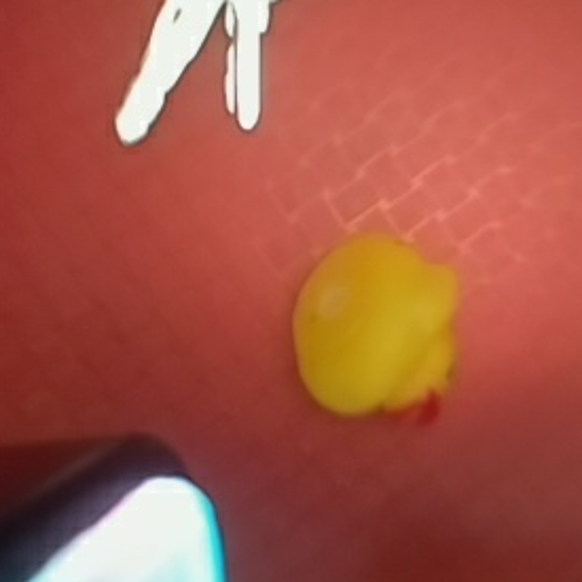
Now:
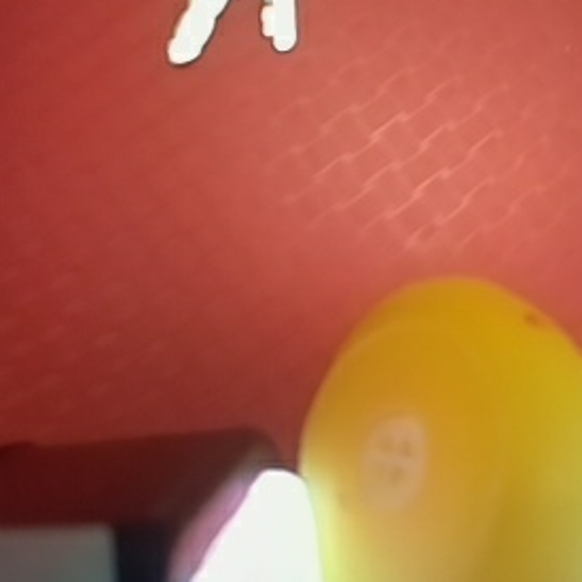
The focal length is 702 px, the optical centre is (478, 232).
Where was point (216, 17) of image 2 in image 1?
[168, 91]
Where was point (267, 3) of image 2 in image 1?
[230, 71]
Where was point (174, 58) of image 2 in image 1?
[121, 131]
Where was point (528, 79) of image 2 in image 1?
[522, 159]
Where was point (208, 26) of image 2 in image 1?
[158, 100]
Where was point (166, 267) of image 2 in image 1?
[104, 370]
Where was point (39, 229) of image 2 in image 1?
out of view
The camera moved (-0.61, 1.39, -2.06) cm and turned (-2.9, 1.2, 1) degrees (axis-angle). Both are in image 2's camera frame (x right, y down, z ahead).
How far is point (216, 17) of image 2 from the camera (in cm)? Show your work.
Same point in image 1: (168, 91)
Lens distortion: small
Corrected for the turn = (168, 91) rotated by (2.9, -1.2, -1) degrees = (144, 58)
Parallax in x = 144 - 216 = -72 px
Pixels from centre = 144 - 478 = -334 px
Depth = (focal length * move right - pixels from centre * move ahead) / parallax = (702 * (-0.61) - (-334) * (-2.06)) / (-72) = (-428.22 - 688.04) / (-72) = -1116.26 / (-72) = 15.5 cm
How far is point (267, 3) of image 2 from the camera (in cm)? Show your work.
Same point in image 1: (230, 71)
Lens distortion: small
Corrected for the turn = (230, 71) rotated by (2.9, -1.2, -1) degrees = (207, 36)
Parallax in x = 207 - 267 = -60 px
Pixels from centre = 207 - 478 = -271 px
Depth = (focal length * move right - pixels from centre * move ahead) / parallax = (702 * (-0.61) - (-271) * (-2.06)) / (-60) = (-428.22 - 558.26) / (-60) = -986.48 / (-60) = 16.4 cm
